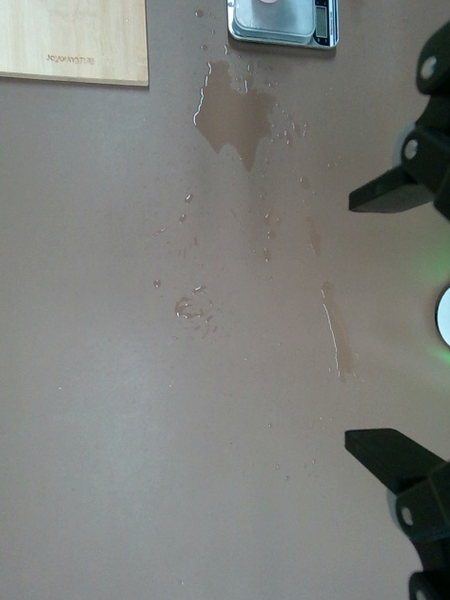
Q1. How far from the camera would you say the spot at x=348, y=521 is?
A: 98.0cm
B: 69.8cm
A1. B

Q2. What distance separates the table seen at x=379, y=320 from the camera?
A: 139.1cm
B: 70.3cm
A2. B

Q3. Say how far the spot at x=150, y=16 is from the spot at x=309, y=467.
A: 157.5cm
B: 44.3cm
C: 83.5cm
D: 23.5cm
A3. C

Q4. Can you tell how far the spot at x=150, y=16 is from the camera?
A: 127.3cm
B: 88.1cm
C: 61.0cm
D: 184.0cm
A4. C

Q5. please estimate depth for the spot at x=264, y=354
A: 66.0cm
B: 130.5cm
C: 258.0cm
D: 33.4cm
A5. A

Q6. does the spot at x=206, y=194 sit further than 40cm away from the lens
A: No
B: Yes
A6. B

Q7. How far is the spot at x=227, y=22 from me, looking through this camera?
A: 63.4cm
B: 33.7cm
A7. A

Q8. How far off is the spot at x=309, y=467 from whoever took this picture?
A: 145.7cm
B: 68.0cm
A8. B

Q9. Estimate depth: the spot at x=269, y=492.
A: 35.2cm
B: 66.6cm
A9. B

